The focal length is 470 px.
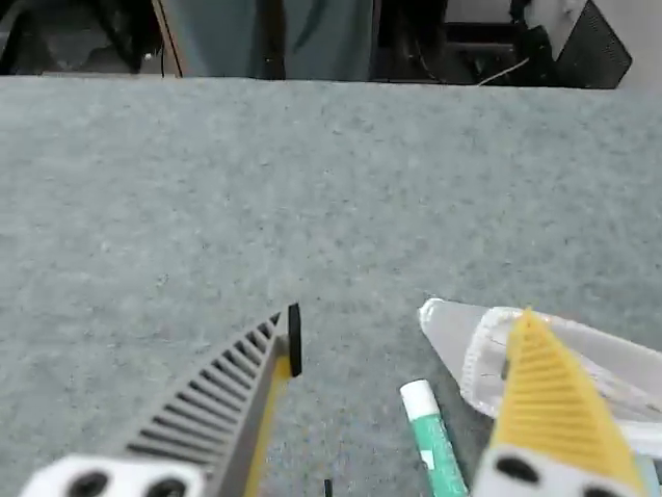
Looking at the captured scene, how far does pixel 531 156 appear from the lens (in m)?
0.437

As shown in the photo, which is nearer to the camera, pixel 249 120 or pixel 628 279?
pixel 628 279

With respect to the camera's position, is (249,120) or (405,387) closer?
(405,387)

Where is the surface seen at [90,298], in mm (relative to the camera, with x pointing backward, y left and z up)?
(-344, 176, -37)

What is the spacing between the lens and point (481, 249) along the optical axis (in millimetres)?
381

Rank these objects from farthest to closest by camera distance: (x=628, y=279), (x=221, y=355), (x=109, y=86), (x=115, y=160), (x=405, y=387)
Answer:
(x=109, y=86) → (x=115, y=160) → (x=628, y=279) → (x=405, y=387) → (x=221, y=355)

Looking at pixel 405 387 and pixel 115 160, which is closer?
pixel 405 387

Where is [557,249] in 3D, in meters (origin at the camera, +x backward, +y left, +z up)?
(-0.384, -0.181, 0.000)

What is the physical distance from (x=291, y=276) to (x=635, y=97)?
40.0 cm

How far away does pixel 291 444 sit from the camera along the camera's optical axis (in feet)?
0.980

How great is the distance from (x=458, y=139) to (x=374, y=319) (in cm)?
20.2

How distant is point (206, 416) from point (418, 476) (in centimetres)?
24.4

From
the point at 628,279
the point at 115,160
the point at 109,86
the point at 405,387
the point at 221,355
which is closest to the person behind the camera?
the point at 221,355

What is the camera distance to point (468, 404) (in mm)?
317

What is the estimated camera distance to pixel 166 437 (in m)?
0.083

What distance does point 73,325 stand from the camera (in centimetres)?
33.3

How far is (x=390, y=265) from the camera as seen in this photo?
0.370m

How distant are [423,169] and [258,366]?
34.1 cm

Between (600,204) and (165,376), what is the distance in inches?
14.72

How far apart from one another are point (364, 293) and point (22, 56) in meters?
1.597

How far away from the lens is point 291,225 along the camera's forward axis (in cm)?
38.6

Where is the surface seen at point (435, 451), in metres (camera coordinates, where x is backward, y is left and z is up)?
(-0.285, -0.062, -0.121)

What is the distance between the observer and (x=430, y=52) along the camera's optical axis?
1.604 meters
